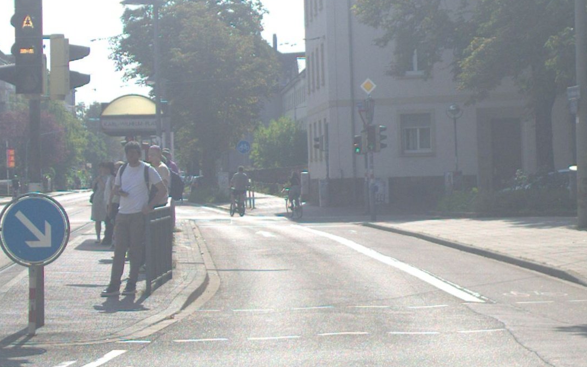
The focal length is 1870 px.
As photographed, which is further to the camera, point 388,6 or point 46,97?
point 388,6

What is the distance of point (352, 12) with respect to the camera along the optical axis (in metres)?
73.4

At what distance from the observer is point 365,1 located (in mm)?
73209

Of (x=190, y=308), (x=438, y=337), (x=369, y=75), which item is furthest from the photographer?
(x=369, y=75)

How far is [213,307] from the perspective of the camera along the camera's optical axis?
21232 millimetres

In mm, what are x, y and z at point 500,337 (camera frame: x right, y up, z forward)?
(1898, -1401, 17189)

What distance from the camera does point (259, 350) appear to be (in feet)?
51.7

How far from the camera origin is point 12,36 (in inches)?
697

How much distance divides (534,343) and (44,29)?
5.42 m

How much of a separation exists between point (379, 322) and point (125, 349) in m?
3.57

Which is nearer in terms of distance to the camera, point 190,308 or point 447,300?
point 190,308

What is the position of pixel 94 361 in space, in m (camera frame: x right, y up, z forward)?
(-1.60, -1.42, 15.04)

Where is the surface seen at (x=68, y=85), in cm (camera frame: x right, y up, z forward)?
(-215, 93, 1781)

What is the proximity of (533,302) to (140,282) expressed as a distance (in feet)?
15.3

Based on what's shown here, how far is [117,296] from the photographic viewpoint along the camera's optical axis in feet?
71.0

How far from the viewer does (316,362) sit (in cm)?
1478

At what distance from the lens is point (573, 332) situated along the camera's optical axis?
17.6m

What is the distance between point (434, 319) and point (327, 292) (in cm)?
398

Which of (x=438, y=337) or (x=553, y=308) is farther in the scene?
(x=553, y=308)

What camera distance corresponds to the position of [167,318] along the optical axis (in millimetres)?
19040

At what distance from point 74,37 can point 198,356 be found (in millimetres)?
3857

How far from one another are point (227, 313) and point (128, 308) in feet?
3.50

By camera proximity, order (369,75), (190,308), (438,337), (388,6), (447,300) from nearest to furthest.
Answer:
1. (438,337)
2. (190,308)
3. (447,300)
4. (388,6)
5. (369,75)
